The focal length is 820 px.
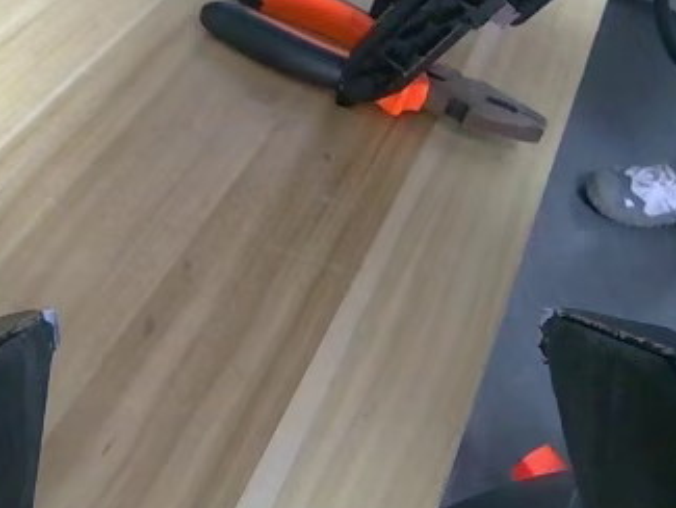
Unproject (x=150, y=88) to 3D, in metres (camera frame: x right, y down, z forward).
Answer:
(-0.078, -0.069, 0.335)

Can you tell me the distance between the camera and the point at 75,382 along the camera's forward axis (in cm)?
24.5

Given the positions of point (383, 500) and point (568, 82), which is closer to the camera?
point (383, 500)

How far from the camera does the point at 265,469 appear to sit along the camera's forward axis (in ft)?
0.816

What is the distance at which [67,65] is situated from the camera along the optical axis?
329 millimetres

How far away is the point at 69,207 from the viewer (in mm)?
285

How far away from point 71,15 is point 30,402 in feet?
0.976

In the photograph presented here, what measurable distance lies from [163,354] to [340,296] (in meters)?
0.070

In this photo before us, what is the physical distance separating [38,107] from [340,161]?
123mm

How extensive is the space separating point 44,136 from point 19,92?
26 mm

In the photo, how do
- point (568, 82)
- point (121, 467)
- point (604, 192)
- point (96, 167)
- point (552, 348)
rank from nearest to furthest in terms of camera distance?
point (552, 348) < point (121, 467) < point (96, 167) < point (568, 82) < point (604, 192)

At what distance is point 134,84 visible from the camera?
1.097ft

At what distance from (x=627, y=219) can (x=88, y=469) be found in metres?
1.218

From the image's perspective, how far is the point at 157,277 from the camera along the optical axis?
278 millimetres

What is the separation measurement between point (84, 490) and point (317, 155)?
0.553 ft

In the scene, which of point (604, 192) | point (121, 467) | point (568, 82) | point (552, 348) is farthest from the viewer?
point (604, 192)

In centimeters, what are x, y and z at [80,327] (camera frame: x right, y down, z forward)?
(-8.3, 2.4, 25.7)

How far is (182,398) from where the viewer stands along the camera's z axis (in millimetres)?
253

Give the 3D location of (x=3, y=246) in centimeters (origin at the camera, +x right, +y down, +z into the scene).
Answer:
(-11.3, -0.3, 26.6)

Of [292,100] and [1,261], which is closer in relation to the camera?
[1,261]

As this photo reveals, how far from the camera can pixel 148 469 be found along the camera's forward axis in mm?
236

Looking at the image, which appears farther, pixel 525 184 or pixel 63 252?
pixel 525 184

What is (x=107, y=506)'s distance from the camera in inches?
8.89
